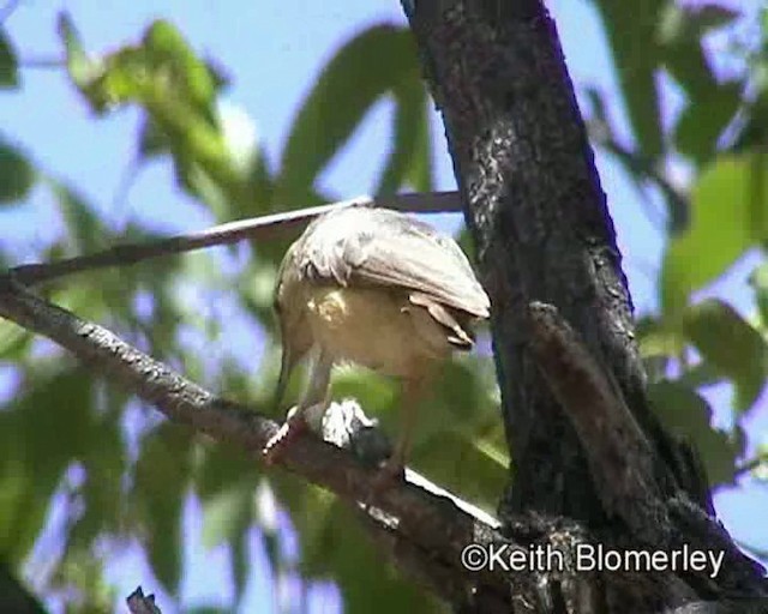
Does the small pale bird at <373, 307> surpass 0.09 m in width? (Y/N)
N.
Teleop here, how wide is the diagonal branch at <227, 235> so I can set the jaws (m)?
0.005 m.
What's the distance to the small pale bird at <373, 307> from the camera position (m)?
0.740 m.
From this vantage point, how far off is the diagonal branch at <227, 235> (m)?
0.681 m.
